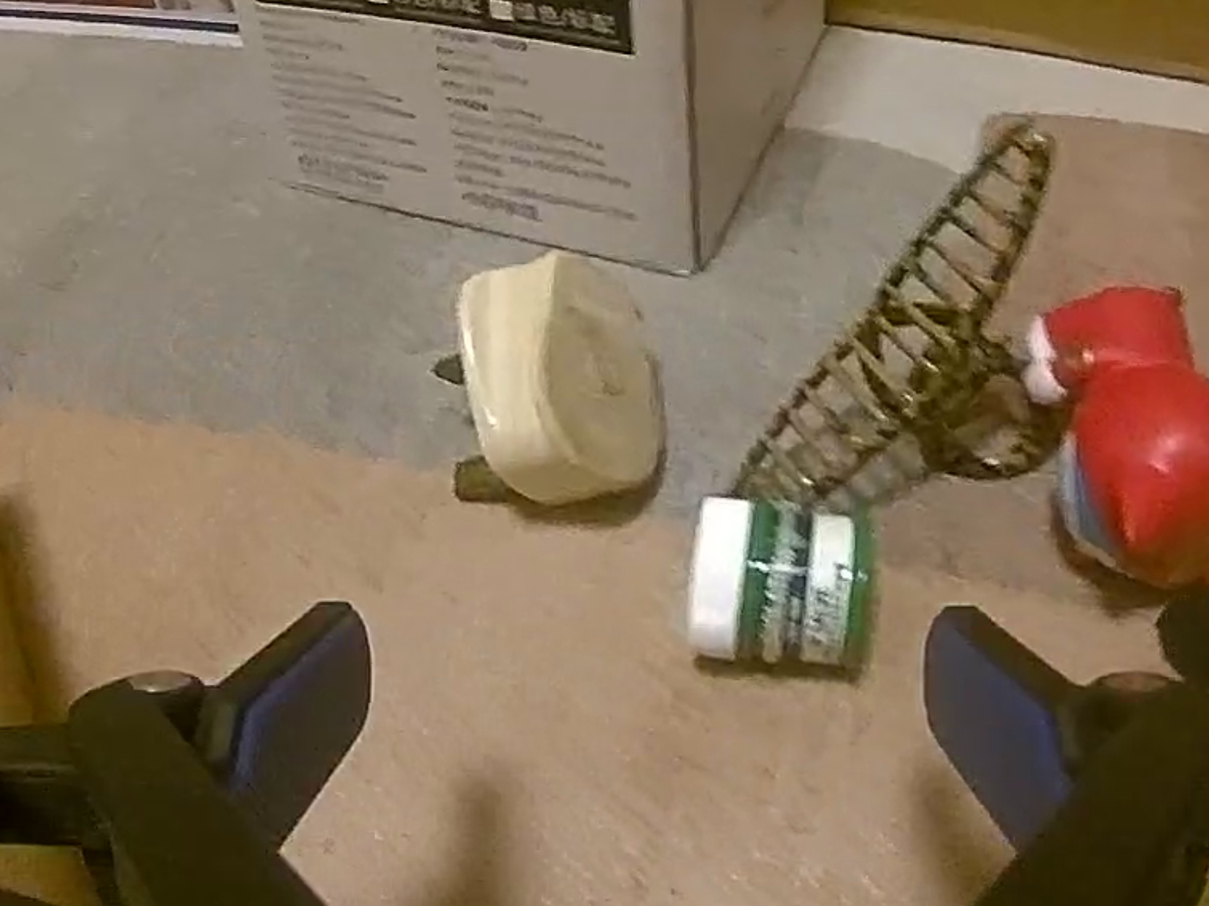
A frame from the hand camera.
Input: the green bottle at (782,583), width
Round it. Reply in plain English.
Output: In reality, the green bottle at (782,583) is 3 cm wide.
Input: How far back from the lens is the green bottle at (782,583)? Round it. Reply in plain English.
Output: The green bottle at (782,583) sits 21 cm from the camera.
